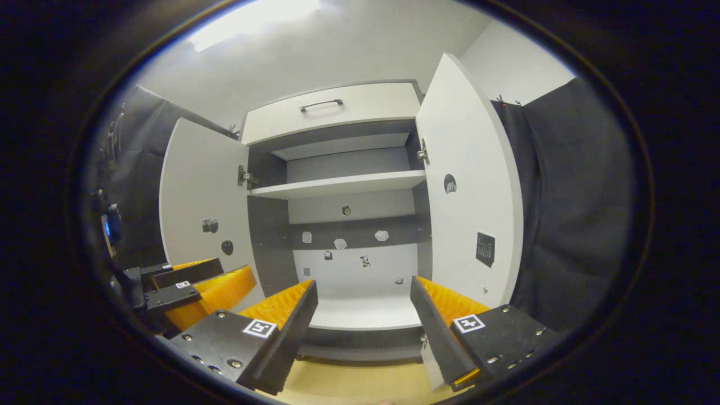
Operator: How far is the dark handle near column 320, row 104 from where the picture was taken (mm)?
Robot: Relative to the camera, the dark handle near column 320, row 104 sits at a depth of 353 millimetres.
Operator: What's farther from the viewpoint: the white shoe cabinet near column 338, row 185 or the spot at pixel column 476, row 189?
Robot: Measured from the camera, the farther of the white shoe cabinet near column 338, row 185 and the spot at pixel column 476, row 189 is the white shoe cabinet near column 338, row 185.
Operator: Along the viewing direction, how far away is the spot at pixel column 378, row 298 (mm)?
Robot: Seen from the camera, the spot at pixel column 378, row 298 lies at a depth of 556 millimetres.
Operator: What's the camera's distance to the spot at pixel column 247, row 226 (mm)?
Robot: In this image, the depth of the spot at pixel column 247, row 226 is roughly 372 millimetres.
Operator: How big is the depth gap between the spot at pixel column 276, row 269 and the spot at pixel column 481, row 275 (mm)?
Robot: The difference in camera distance, the spot at pixel column 276, row 269 minus the spot at pixel column 481, row 275, is 315 millimetres.
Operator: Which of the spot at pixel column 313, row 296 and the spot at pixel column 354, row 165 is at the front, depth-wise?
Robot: Of the spot at pixel column 313, row 296 and the spot at pixel column 354, row 165, the lower depth value goes to the spot at pixel column 313, row 296.
